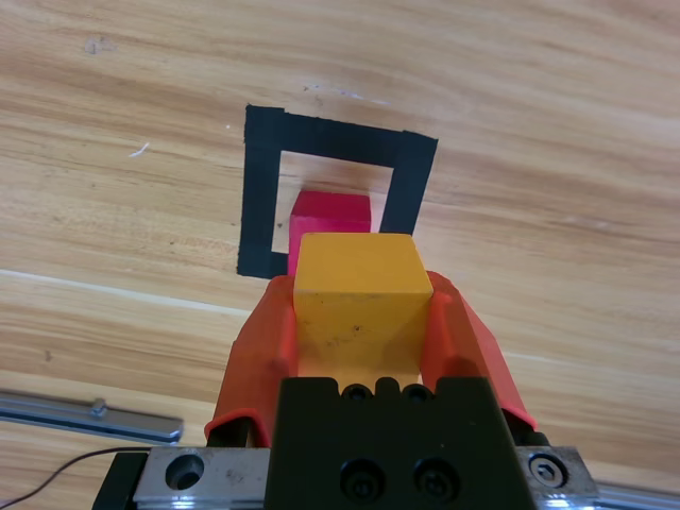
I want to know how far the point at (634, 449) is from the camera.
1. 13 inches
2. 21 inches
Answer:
1
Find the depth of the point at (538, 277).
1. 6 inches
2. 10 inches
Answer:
2
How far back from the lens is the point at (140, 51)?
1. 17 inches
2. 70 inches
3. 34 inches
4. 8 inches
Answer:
4
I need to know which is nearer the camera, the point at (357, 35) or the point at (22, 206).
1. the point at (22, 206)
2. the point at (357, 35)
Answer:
2
